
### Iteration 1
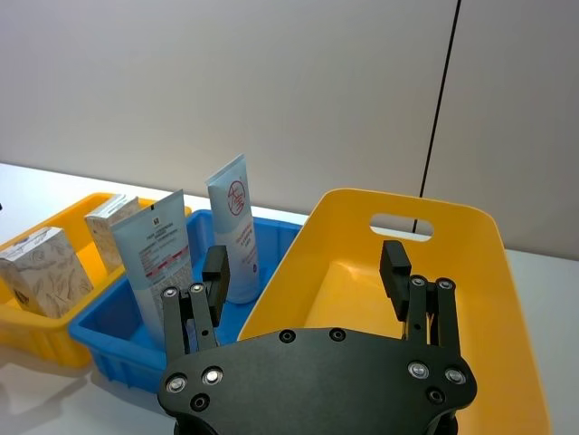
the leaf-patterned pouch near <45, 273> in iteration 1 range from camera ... 35.9 cm

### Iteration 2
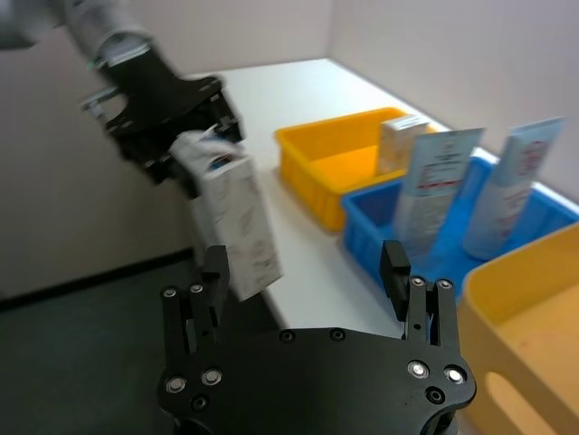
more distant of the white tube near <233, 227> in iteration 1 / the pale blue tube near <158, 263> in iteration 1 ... the white tube

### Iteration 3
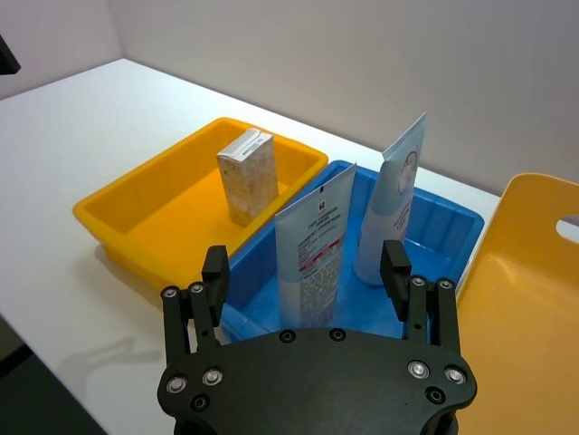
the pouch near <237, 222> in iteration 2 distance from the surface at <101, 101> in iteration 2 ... 16.6 cm
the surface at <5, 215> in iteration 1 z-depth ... 62.8 cm

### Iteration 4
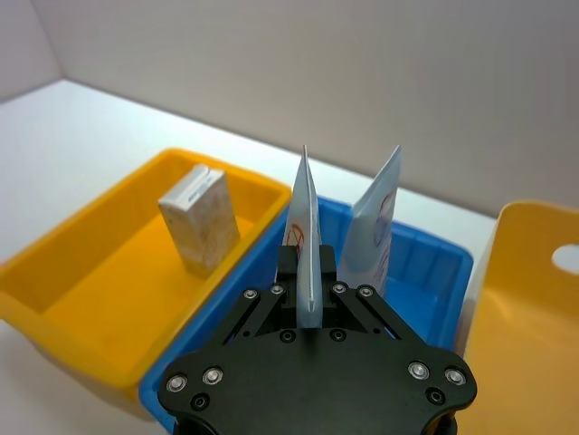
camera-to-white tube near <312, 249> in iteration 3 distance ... 24.1 cm
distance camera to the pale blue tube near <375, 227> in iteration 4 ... 22.3 cm
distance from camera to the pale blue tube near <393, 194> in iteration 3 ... 28.5 cm
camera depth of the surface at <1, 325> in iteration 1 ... 35.8 cm
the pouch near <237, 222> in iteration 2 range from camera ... 21.8 cm
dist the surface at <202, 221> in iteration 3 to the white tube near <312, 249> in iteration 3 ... 24.7 cm
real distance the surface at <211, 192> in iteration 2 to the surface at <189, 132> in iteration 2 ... 6.8 cm
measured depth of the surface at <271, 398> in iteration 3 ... 9.9 cm
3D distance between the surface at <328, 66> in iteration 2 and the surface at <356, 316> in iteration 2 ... 79.8 cm
